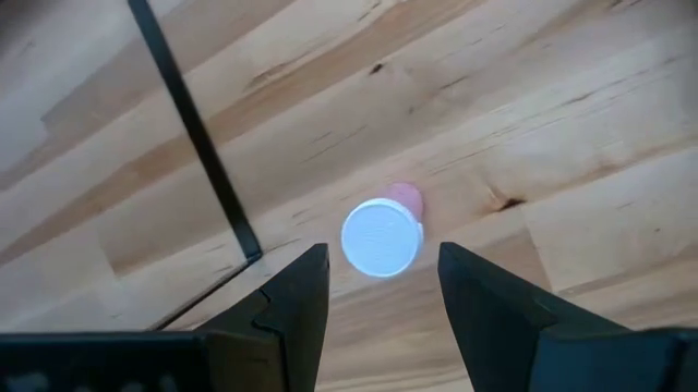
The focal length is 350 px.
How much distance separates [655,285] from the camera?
0.521 feet

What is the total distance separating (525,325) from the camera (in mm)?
62

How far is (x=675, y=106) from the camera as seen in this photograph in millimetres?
147

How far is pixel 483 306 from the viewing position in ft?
0.25

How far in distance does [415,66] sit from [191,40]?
127 mm

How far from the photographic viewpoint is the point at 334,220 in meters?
0.19

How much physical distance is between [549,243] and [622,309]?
4.5 centimetres

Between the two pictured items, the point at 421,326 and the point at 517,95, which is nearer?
the point at 517,95

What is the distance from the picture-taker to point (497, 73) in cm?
16.2

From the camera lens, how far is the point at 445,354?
7.45 inches

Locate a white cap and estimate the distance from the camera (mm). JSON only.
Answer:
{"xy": [381, 237], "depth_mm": 121}

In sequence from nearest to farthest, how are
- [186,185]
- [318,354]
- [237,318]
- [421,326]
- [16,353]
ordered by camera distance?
[16,353]
[237,318]
[318,354]
[421,326]
[186,185]

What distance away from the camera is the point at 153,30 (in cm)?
20.0

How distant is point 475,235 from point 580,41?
0.317 feet

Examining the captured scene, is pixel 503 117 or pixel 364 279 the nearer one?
pixel 503 117

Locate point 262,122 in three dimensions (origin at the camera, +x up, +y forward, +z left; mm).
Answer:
(41, 194, 52)

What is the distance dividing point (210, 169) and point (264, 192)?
0.120 feet

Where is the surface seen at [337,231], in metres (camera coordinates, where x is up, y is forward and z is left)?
(-0.019, 0.194, 0.010)
